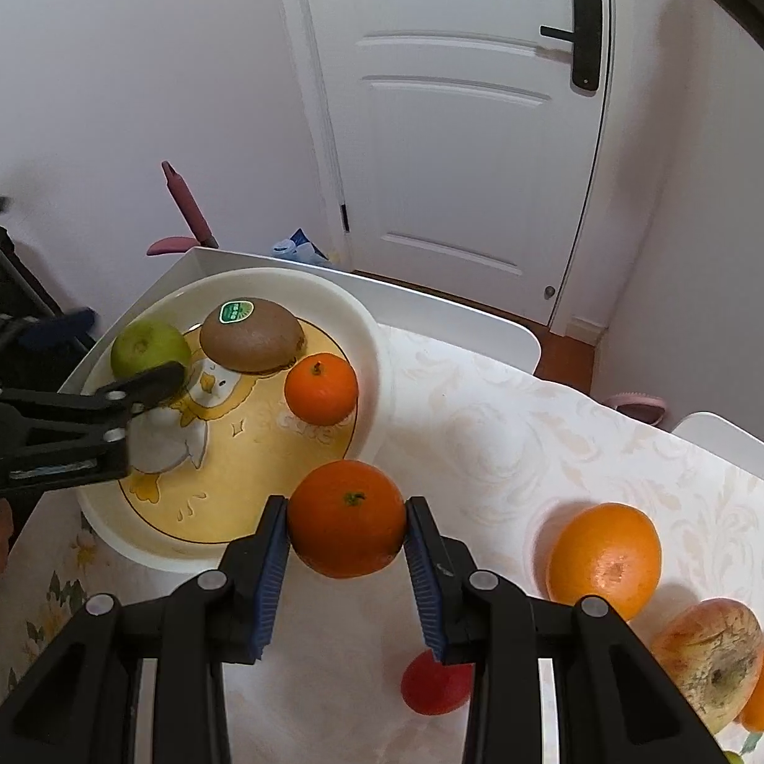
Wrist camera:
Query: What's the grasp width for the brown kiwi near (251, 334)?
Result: Approximately 0.044 metres
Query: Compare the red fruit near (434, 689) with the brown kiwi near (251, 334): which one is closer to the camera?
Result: The red fruit
